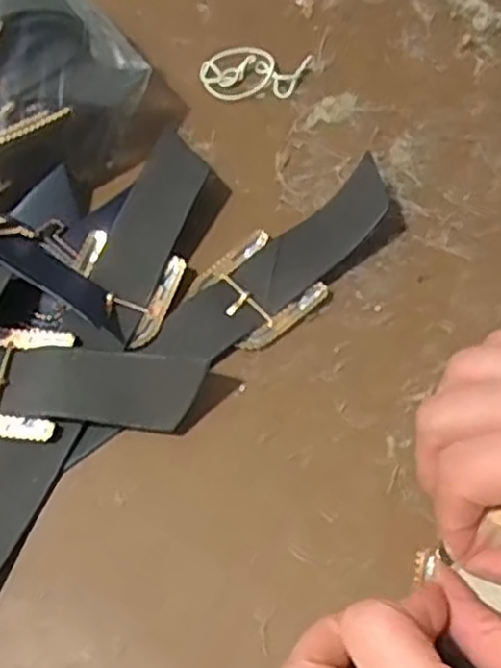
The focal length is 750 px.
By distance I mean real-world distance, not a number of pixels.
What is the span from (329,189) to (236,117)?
0.069 m

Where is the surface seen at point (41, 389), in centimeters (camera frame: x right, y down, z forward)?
(-8.7, 2.3, 30.9)

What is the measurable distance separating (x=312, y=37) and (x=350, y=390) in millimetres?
221

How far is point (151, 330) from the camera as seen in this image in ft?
1.079

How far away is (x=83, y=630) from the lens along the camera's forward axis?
268 millimetres

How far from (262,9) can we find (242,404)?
10.10 inches

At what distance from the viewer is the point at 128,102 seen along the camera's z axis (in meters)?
0.364

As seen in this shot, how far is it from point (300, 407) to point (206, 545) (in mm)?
69

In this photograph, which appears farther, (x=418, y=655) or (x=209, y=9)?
(x=209, y=9)

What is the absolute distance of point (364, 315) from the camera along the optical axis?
33.3 centimetres

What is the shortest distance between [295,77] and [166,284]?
0.146 metres

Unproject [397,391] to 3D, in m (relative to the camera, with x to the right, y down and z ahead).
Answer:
(0.061, 0.024, 0.316)

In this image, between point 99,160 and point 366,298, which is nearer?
point 366,298

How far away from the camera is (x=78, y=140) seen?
36.8cm

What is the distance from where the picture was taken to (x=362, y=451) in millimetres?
303

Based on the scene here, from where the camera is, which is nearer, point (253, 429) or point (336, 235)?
point (253, 429)

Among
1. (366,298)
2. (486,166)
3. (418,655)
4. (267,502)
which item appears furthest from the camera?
(486,166)

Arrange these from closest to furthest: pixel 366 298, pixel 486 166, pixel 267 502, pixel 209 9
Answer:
pixel 267 502, pixel 366 298, pixel 486 166, pixel 209 9

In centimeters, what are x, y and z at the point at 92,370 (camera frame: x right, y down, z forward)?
(-6.5, 1.5, 30.9)

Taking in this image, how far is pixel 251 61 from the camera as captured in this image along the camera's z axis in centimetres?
41.6

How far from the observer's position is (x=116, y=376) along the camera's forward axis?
1.009 feet

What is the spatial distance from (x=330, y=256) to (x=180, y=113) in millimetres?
125

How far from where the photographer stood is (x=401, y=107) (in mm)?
397
